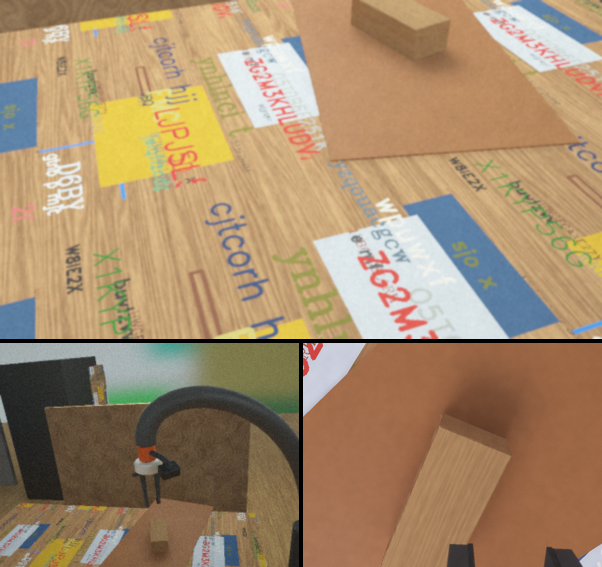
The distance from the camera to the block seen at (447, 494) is 25.4 centimeters.
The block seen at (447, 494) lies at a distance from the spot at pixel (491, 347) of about 10.3 centimeters.
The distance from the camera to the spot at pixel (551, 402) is 27.0 centimeters.
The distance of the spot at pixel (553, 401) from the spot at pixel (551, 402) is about 0.1 centimeters.
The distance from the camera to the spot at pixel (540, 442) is 28.0 centimeters.
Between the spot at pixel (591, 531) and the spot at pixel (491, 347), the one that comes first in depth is the spot at pixel (491, 347).
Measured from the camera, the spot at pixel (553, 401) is 27.0 centimeters away.
